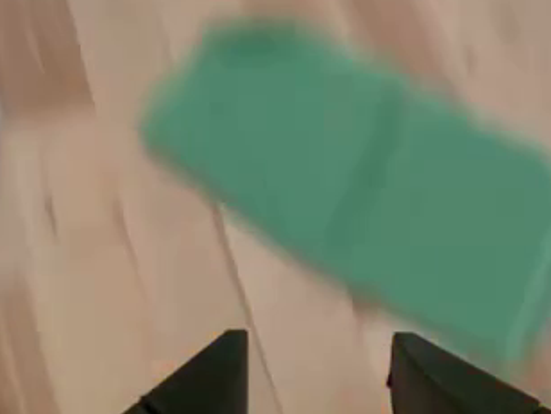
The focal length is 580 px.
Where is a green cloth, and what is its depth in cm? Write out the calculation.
Position in the image: (403, 196)
Opposite edges: (318, 267), (421, 90)
Size in pixels = √((421 − 318)² + (267 − 90)²) = 205 px
Physical size ≈ 10.1 cm
Distance from the camera = focal length × physical size ÷ size in pixels = 580 × 10.1 ÷ 205 = 28.6 cm
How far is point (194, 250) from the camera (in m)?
0.272
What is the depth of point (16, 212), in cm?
27.9
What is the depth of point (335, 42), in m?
0.291
